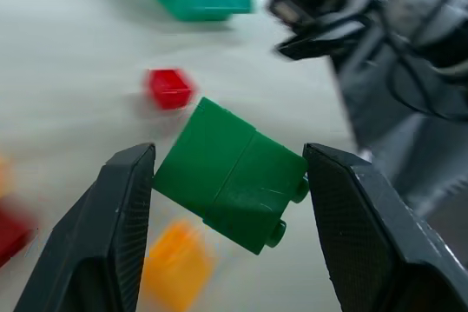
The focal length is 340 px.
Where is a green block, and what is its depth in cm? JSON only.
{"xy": [232, 175], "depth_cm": 10.0}
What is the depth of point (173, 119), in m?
0.271
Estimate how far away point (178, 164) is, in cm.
10.1
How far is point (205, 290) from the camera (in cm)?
17.2
